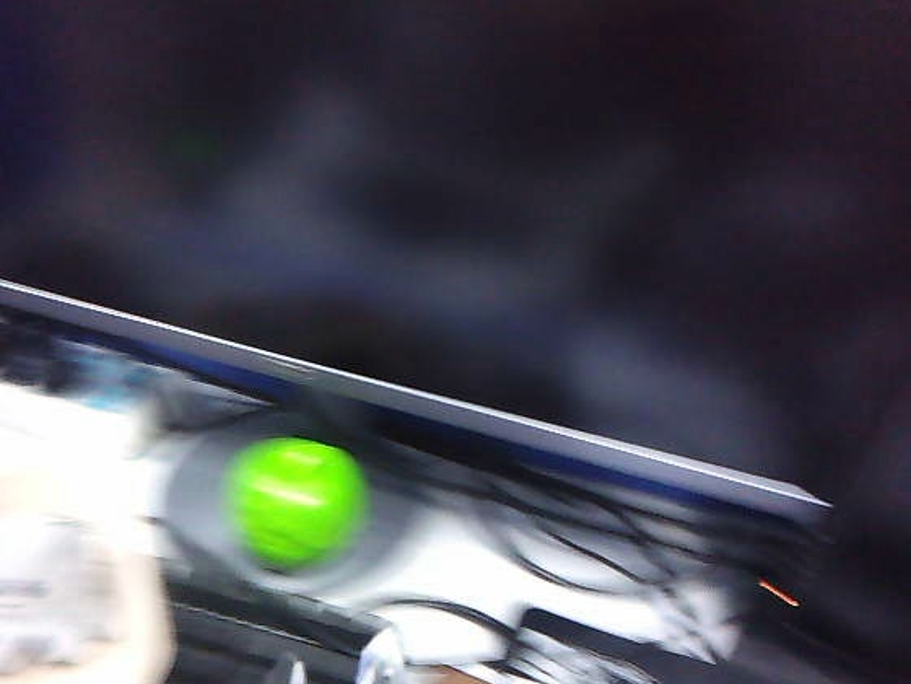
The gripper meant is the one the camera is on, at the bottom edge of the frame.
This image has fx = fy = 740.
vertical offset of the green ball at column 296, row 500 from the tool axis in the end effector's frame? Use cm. You'd move 21.7 centimeters down.
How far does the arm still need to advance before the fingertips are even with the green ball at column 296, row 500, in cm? 27.6 centimeters forward.
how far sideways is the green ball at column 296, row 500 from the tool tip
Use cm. It's 5.9 centimeters left.
